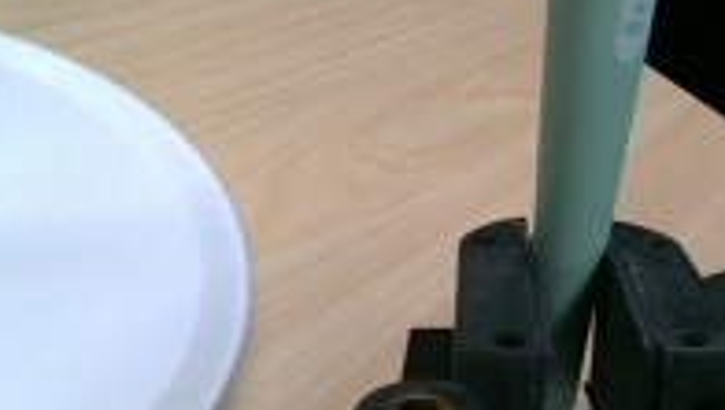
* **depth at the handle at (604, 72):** 3 inches
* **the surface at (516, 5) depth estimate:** 18 inches
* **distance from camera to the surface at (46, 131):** 11 inches
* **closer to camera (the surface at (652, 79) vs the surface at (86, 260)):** the surface at (86, 260)
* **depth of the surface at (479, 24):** 17 inches
